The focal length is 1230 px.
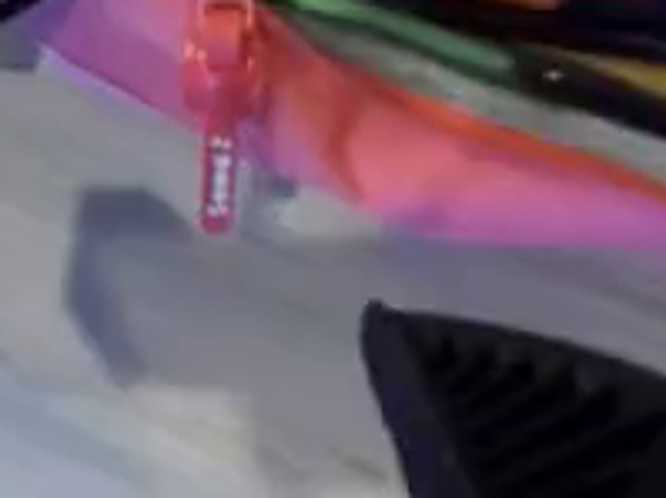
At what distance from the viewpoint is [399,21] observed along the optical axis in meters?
0.297

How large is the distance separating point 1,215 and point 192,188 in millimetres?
62

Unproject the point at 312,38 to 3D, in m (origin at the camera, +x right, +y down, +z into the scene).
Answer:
(-0.005, -0.050, 0.292)

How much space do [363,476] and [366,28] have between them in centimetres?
14.3

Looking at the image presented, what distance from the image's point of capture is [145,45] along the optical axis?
0.302 metres

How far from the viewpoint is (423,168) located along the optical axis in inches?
11.46

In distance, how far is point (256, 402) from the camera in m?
0.374

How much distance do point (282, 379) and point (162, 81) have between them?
10.5 cm

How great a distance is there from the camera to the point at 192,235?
1.206 feet

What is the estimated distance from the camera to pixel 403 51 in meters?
0.299

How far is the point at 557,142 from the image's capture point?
295 mm

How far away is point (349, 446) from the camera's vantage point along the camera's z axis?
373mm

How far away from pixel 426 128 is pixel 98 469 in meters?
0.163

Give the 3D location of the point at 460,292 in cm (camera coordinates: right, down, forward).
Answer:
(3.4, 1.2, 36.3)

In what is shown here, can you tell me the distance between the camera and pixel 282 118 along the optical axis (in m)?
0.295

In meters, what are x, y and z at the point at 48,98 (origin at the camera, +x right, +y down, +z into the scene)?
(-0.086, -0.046, 0.365)
